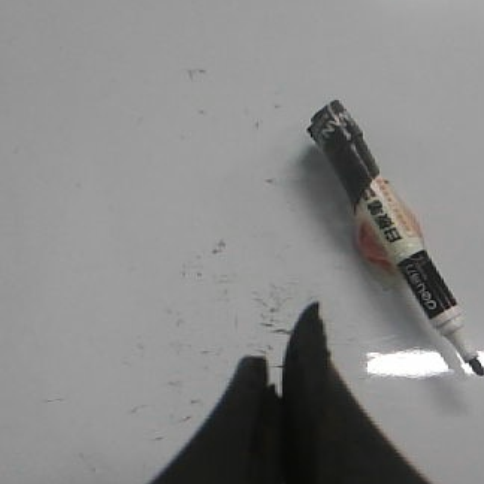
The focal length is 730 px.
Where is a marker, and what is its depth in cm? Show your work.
Location: (387, 224)
Opposite edges: (324, 108), (436, 329)
Span in pixels = sqrt((436 - 324)^2 + (329 - 108)^2) = 248 px
Actual span: about 11.2 cm
Depth = focal length * actual span / span in pixels = 730 * 11.2 / 248 = 33.0 cm
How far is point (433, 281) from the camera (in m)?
0.32
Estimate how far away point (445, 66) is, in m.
0.37
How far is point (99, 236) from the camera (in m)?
0.35
